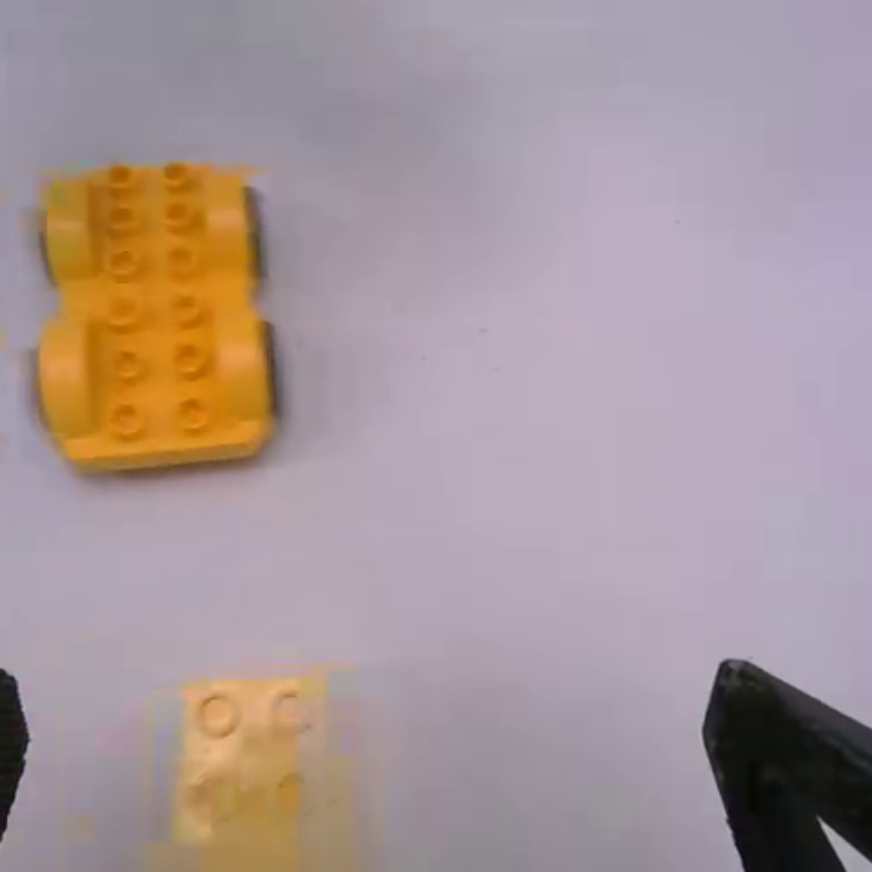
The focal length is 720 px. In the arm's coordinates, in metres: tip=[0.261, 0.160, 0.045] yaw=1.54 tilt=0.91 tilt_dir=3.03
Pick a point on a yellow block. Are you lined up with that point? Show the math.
Yellow block: pixel (151, 353)
Where the gripper would land if it went straight down: (327, 744)
Offset right in the picture: about -0.050 m
Offset up in the picture: about 0.094 m
Picture right, in the arm's axes = (cos(yaw), sin(yaw)) = (cos(1.54), sin(1.54)) = (0.031, 1.000)
Picture up, in the arm's axes = (-sin(yaw), cos(yaw)) = (-1.000, 0.031)
Move = offset right * picture right + offset up * picture up = -0.050 * (0.031, 1.000) + 0.094 * (-1.000, 0.031) = (-0.096, -0.047) m
Goal = tip + move = (0.261, 0.160) + (-0.096, -0.047) = (0.165, 0.113) m
Distance to move = sqrt((-0.096)^2 + (-0.047)^2) = 0.107 m
Lined up (within 0.02 m)? 0.107 >= 0.02, so no
